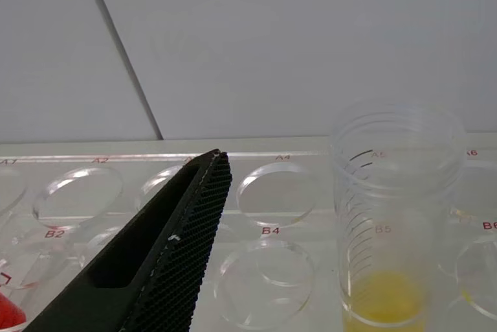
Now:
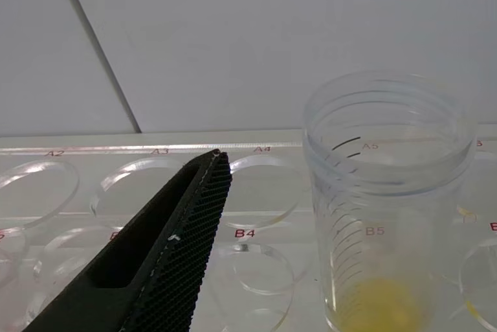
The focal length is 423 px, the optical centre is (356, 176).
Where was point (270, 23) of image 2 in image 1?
[291, 48]
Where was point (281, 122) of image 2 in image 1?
[299, 133]
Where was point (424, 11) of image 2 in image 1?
[426, 37]
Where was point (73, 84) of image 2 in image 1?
[116, 100]
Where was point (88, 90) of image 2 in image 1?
[129, 105]
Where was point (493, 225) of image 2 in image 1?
[485, 225]
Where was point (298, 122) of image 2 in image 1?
[313, 133]
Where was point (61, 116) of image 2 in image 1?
[104, 128]
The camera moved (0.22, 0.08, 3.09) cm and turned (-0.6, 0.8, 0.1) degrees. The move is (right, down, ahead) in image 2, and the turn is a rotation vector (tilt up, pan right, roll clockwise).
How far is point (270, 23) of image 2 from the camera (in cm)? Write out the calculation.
In image 1: (291, 48)
Lens distortion: small
Corrected for the turn = (291, 48) rotated by (0.6, -0.8, -0.1) degrees = (284, 43)
Shift in y = 43 - 23 = 20 px
Pixels from centre = 43 - 176 = -133 px
Depth = (focal length * move down - pixels from centre * move ahead) / shift = (423 * 0.08 - (-133) * 3.09) / 20 = (33.84 - (-410.97)) / 20 = 444.81 / 20 = 22.2 cm
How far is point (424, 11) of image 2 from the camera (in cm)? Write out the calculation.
In image 1: (426, 37)
Lens distortion: small
Corrected for the turn = (426, 37) rotated by (0.6, -0.8, -0.1) degrees = (420, 32)
Shift in y = 32 - 11 = 21 px
Pixels from centre = 32 - 176 = -144 px
Depth = (focal length * move down - pixels from centre * move ahead) / shift = (423 * 0.08 - (-144) * 3.09) / 21 = (33.84 - (-444.96)) / 21 = 478.8 / 21 = 22.8 cm
